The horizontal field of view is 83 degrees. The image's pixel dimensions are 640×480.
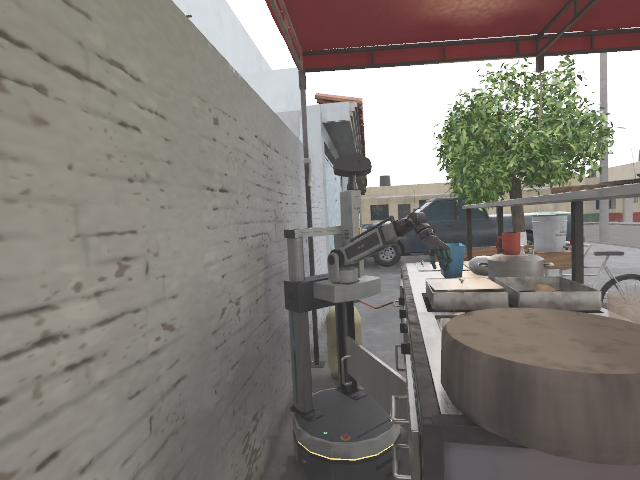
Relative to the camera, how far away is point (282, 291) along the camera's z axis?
8.463ft

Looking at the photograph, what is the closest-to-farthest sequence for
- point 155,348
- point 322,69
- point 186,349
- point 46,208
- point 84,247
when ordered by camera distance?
point 46,208 < point 84,247 < point 155,348 < point 186,349 < point 322,69

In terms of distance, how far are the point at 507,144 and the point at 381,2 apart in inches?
200.32

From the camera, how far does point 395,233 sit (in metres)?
1.643

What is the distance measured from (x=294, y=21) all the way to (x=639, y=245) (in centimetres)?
1368.0

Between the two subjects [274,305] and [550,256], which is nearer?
[274,305]

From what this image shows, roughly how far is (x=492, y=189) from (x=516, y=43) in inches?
159.25

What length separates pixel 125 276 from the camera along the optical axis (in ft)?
3.083

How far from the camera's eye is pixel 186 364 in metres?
1.222

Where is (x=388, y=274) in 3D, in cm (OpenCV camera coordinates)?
(158.5, 79.8, 832.2)

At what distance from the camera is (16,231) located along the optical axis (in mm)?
656

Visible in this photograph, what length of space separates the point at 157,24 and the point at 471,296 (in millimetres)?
1437

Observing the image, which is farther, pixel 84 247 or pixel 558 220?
pixel 558 220

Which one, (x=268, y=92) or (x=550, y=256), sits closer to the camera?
(x=550, y=256)

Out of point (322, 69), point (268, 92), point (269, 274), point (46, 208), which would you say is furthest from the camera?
point (268, 92)

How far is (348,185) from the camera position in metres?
2.130

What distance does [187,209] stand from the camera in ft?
4.166

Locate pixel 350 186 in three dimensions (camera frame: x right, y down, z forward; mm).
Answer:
(180, -316, 2122)

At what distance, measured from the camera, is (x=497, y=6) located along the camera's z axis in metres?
2.734

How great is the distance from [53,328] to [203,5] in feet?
20.013

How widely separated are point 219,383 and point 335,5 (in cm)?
259.2

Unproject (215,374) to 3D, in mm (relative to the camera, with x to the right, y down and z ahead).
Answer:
(-419, 539, 1441)

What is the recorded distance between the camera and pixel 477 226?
29.764 ft
